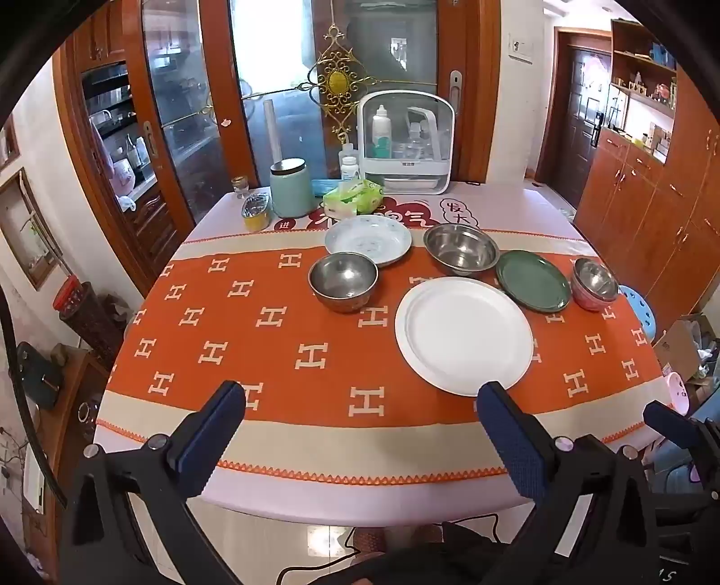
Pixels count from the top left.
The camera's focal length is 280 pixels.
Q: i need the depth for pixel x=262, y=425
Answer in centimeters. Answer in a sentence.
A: Pixel x=262, y=425 sits 34.4 cm from the camera.
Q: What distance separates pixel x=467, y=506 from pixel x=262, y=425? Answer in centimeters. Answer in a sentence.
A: The estimated distance from pixel x=262, y=425 to pixel x=467, y=506 is 29.5 cm.
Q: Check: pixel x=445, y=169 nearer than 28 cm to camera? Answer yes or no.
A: No.
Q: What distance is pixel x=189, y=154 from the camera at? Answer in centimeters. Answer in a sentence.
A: The camera is separated from pixel x=189, y=154 by 80.6 cm.
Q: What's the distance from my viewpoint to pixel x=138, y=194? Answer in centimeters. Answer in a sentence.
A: The depth of pixel x=138, y=194 is 110.2 cm.
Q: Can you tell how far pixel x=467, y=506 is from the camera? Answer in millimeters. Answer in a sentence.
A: In this image, the depth of pixel x=467, y=506 is roughly 259 mm.
